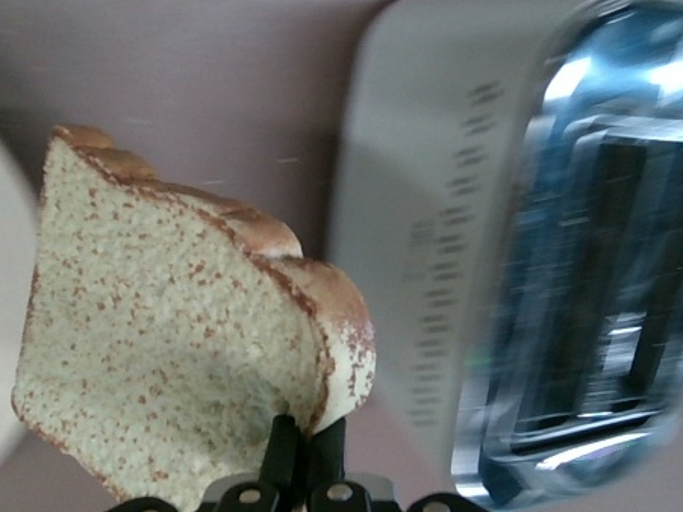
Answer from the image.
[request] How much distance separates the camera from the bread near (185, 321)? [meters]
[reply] 0.159 m.
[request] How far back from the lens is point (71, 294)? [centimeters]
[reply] 18.1 cm.
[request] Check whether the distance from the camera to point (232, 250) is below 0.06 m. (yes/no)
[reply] No.
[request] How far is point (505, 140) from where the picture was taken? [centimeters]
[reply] 22.3 cm.
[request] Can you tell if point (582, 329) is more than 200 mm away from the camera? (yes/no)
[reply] Yes.
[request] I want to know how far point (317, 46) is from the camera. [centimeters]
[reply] 34.5 cm.
